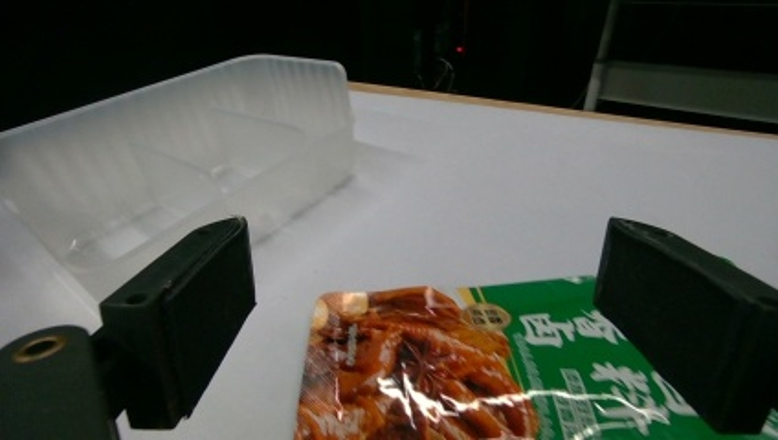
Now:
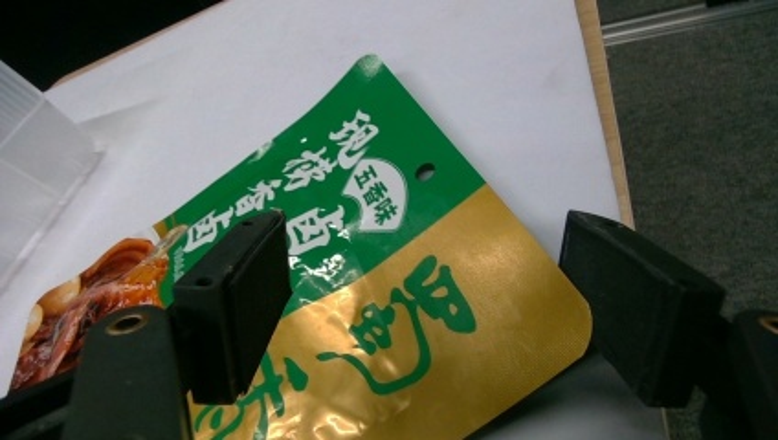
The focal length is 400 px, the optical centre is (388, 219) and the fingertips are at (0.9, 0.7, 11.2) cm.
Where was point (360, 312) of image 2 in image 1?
out of view
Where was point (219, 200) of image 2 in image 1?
[546, 305]
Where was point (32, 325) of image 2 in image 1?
[317, 317]
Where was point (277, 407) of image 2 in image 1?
out of view
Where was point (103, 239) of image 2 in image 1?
[373, 262]
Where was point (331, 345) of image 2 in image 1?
out of view
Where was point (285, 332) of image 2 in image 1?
out of view
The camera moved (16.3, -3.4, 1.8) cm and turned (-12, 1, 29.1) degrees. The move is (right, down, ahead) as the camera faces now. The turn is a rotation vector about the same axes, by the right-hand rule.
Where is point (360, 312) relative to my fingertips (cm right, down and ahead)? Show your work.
Same point in image 1: out of view, so can't triangulate
Depth by eye ~ 13.0 cm
Right of the camera = (x - centre x) * depth / focal length = (360 - 388) * 13.0 / 400 = -0.9 cm
Down from the camera = (y - centre y) * depth / focal length = (312 - 219) * 13.0 / 400 = 3.0 cm
From the fingertips = (right, down, depth) - fingertips = (-0.9, 3.0, 13.0) - (0.9, 0.7, 11.2) = (-1.8, 2.3, 1.8) cm
Is that point where the fingertips would close? no
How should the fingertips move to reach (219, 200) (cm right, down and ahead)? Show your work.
Same point in image 1: (546, 305)
Lens distortion: small
Without the rotation = (546, 305) rotated by (12, -1, -29.1) degrees = (539, 139)
Shift in x = 539 - 219 = 320 px
Pixels from centre = 539 - 388 = 151 px
Depth = (focal length * move right - pixels from centre * move ahead) / shift = (400 * 16.3 - 151 * 1.8) / 320 = (6520 - 271.8) / 320 = 6248.2 / 320 = 19.5 cm
Right of the camera = (x - centre x) * depth / focal length = (219 - 388) * 19.5 / 400 = -8.2 cm
Down from the camera = (y - centre y) * depth / focal length = (200 - 219) * 19.5 / 400 = -0.9 cm
From the fingertips = (right, down, depth) - fingertips = (-8.2, -0.9, 19.5) - (0.9, 0.7, 11.2) = (-9.1, -1.6, 8.3) cm
Is that point where the fingertips would close? no
